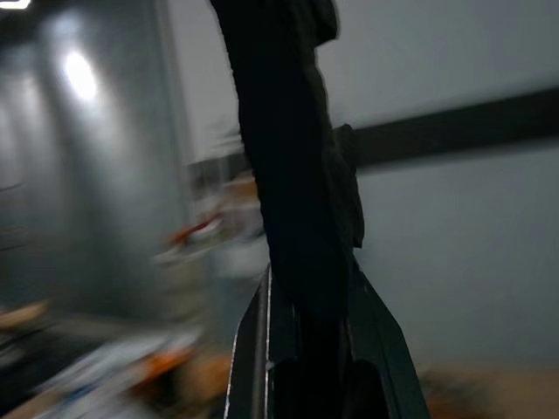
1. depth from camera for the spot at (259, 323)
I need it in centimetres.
7.0 centimetres
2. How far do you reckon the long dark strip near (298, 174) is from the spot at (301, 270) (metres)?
0.019 metres
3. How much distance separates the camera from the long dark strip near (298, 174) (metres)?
0.069 metres
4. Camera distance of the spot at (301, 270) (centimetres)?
7.1 centimetres
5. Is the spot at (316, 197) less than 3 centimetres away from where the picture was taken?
No
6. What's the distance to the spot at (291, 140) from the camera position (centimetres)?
6.9 centimetres
